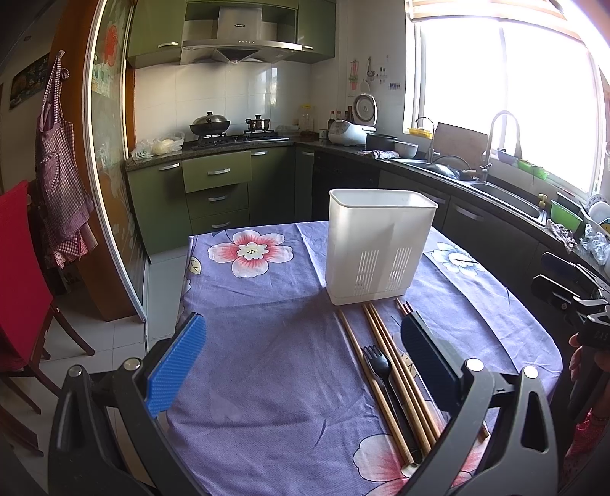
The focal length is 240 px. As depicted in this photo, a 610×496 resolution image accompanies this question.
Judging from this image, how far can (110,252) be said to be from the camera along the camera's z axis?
0.84 m

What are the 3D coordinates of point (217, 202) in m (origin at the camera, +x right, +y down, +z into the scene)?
(-0.616, -0.346, 1.607)

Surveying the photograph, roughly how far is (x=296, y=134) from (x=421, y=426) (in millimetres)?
2328

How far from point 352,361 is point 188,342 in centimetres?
21.6

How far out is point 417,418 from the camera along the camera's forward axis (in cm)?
17.8

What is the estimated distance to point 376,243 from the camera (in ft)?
0.93

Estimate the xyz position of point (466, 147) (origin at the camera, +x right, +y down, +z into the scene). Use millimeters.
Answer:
(953, -597, 1018)

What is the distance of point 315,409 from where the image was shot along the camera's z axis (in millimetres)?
201

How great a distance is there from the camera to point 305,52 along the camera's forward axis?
1.46m

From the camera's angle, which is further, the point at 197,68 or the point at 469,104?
the point at 197,68

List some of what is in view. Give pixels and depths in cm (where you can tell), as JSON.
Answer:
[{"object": "black plastic fork", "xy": [378, 364], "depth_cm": 23.8}, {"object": "sink", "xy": [507, 198]}, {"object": "purple flowered tablecloth", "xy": [267, 343], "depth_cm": 27.5}, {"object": "white slotted utensil holder", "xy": [379, 248], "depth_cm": 28.8}, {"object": "red-covered chair", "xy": [19, 275]}]

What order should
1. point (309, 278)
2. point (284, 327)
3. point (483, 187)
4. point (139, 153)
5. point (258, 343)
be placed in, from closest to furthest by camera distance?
point (258, 343)
point (284, 327)
point (309, 278)
point (483, 187)
point (139, 153)

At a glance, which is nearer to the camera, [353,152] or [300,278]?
[300,278]

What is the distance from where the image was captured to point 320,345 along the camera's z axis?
0.902ft

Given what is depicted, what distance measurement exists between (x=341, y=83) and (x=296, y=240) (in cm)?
192.9

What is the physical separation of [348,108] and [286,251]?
1.80 m

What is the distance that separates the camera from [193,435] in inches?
6.32

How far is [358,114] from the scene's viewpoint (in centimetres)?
153.9
